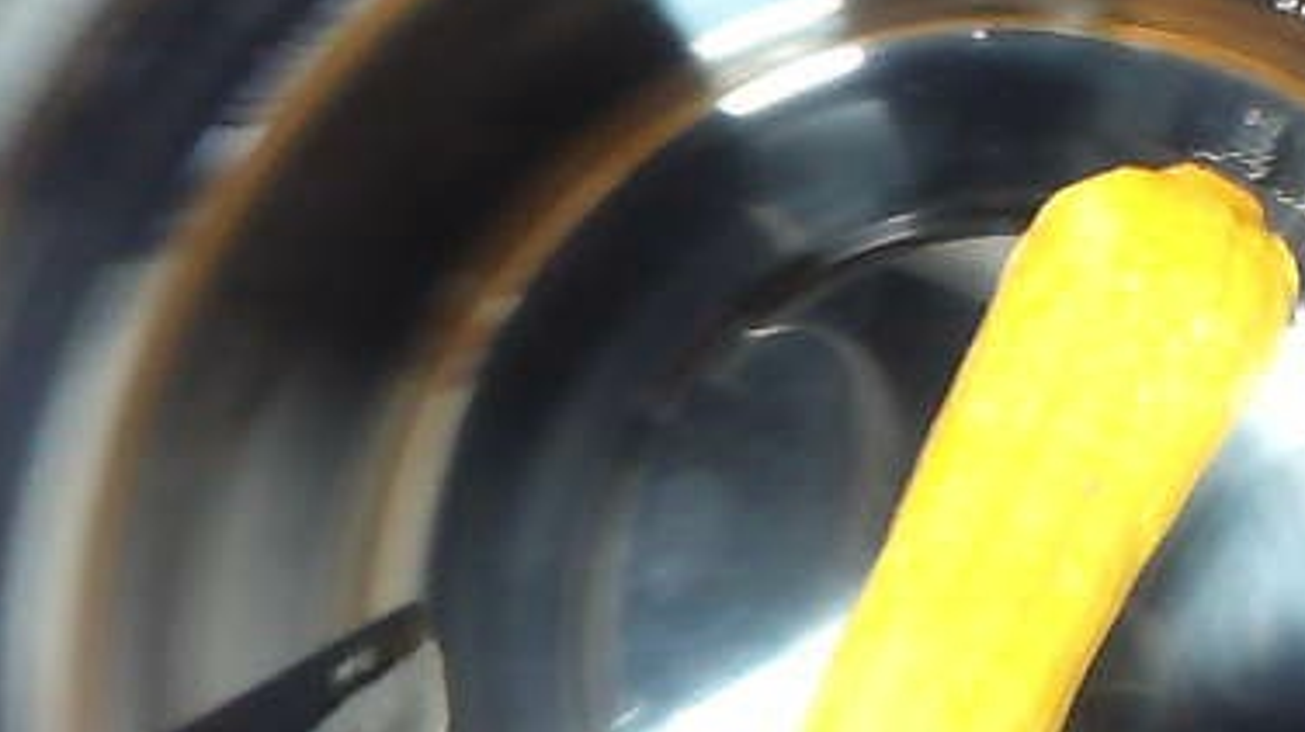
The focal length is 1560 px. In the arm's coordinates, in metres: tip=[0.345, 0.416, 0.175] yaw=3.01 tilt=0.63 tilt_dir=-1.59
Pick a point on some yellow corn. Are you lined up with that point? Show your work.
Yellow corn: at (1008, 608)
Going straight down, the gripper lands at: (925, 678)
Offset right in the image ≈ 0.010 m
Offset up in the image ≈ 0.009 m
Image right, in the arm's axes = (cos(yaw), sin(yaw)) = (cos(3.01), sin(3.01)) = (-0.991, 0.131)
Image up, in the arm's axes = (-sin(yaw), cos(yaw)) = (-0.131, -0.991)
Move = offset right × image right + offset up × image up = 0.010 × (-0.991, 0.131) + 0.009 × (-0.131, -0.991) = (-0.011, -0.008) m
Target = tip + move = (0.345, 0.416) + (-0.011, -0.008) = (0.334, 0.408) m
Length of the move = √((-0.011)² + (-0.008)²) = 0.014 m
Lined up (within 0.02 m)? 0.014 < 0.02, so yes
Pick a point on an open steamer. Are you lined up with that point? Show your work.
Open steamer: at (171, 386)
Going straight down, the gripper lands at: (925, 678)
Offset right in the image ≈ -0.090 m
Offset up in the image ≈ 0.033 m
Image right, in the arm's axes = (cos(yaw), sin(yaw)) = (cos(3.01), sin(3.01)) = (-0.991, 0.131)
Image up, in the arm's axes = (-sin(yaw), cos(yaw)) = (-0.131, -0.991)
Move = offset right × image right + offset up × image up = -0.090 × (-0.991, 0.131) + 0.033 × (-0.131, -0.991) = (0.085, -0.044) m
Target = tip + move = (0.345, 0.416) + (0.085, -0.044) = (0.430, 0.372) m
Length of the move = √(0.085² + (-0.044)²) = 0.096 m
Lined up (within 0.02 m)? 0.096 ≥ 0.02, so no
